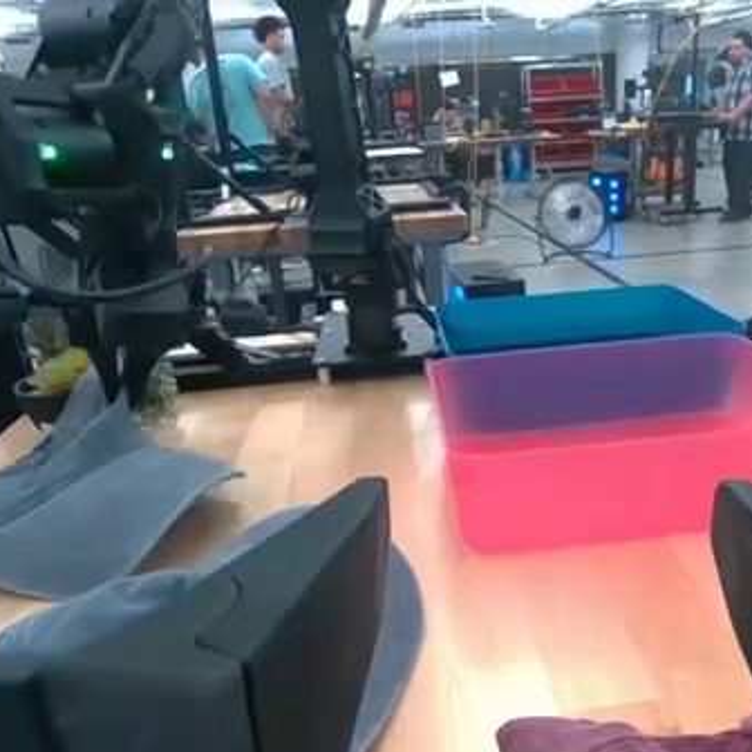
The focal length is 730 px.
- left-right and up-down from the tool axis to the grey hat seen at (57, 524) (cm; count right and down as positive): (-27, 17)
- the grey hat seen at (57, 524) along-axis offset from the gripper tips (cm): 29
